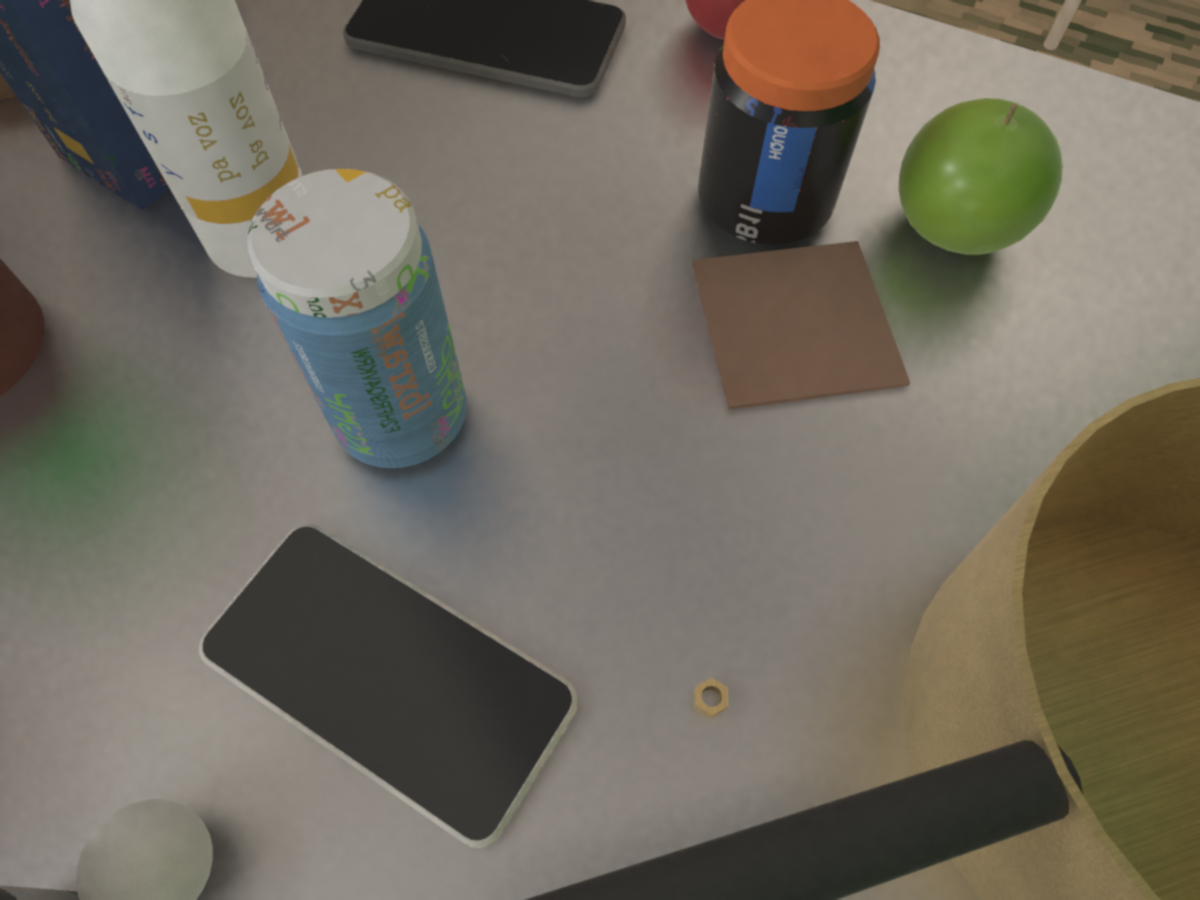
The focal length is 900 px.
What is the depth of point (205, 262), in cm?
47.1
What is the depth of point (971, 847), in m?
0.236
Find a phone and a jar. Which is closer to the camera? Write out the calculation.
Phone: at (496, 38), depth ≈ 54.1 cm
Jar: at (785, 116), depth ≈ 40.1 cm
Comparison: 40.1 < 54.1
Answer: jar
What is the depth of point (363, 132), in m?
0.515
